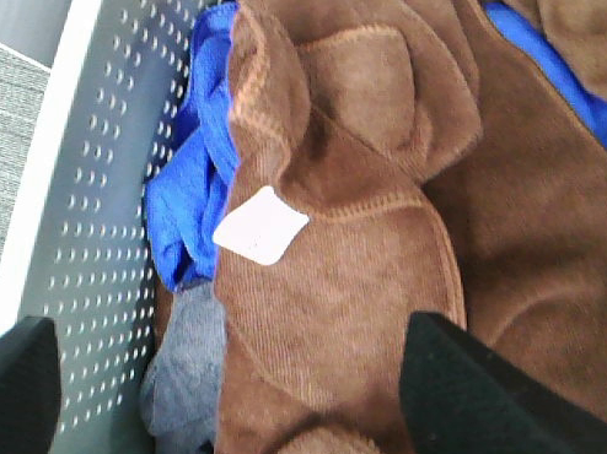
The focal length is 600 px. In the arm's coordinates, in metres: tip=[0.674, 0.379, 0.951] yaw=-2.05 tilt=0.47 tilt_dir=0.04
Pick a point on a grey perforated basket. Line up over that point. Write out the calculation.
Grey perforated basket: at (76, 265)
Going straight down, the gripper lands at: (297, 292)
Error right in the picture ≈ -0.086 m
Error up in the picture ≈ 0.009 m
Picture right, in the arm's axes = (cos(yaw), sin(yaw)) = (cos(-2.05), sin(-2.05)) = (-0.461, -0.887)
Picture up, in the arm's axes = (-sin(yaw), cos(yaw)) = (0.887, -0.461)
Move = error right × picture right + error up × picture up = -0.086 × (-0.461, -0.887) + 0.009 × (0.887, -0.461) = (0.048, 0.072) m
Target = tip + move = (0.674, 0.379) + (0.048, 0.072) = (0.722, 0.451) m
Distance to move = √(0.048² + 0.072²) = 0.087 m
Lined up already (within 0.02 m)? 0.087 ≥ 0.02, so no
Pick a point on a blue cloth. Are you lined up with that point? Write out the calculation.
Blue cloth: at (188, 194)
Going straight down, the gripper lands at: (297, 292)
Error right in the picture ≈ -0.053 m
Error up in the picture ≈ 0.040 m
Picture right, in the arm's axes = (cos(yaw), sin(yaw)) = (cos(-2.05), sin(-2.05)) = (-0.461, -0.887)
Picture up, in the arm's axes = (-sin(yaw), cos(yaw)) = (0.887, -0.461)
Move = error right × picture right + error up × picture up = -0.053 × (-0.461, -0.887) + 0.040 × (0.887, -0.461) = (0.060, 0.029) m
Target = tip + move = (0.674, 0.379) + (0.060, 0.029) = (0.734, 0.408) m
Distance to move = √(0.060² + 0.029²) = 0.067 m
Lined up (within 0.02 m)? 0.067 ≥ 0.02, so no
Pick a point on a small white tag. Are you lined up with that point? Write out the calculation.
Small white tag: at (262, 226)
Going straight down, the gripper lands at: (297, 292)
Error right in the picture ≈ -0.011 m
Error up in the picture ≈ 0.026 m
Picture right, in the arm's axes = (cos(yaw), sin(yaw)) = (cos(-2.05), sin(-2.05)) = (-0.461, -0.887)
Picture up, in the arm's axes = (-sin(yaw), cos(yaw)) = (0.887, -0.461)
Move = error right × picture right + error up × picture up = -0.011 × (-0.461, -0.887) + 0.026 × (0.887, -0.461) = (0.028, -0.002) m
Target = tip + move = (0.674, 0.379) + (0.028, -0.002) = (0.702, 0.377) m
Distance to move = √(0.028² + (-0.002)²) = 0.028 m
Lined up (within 0.02 m)? 0.028 ≥ 0.02, so no
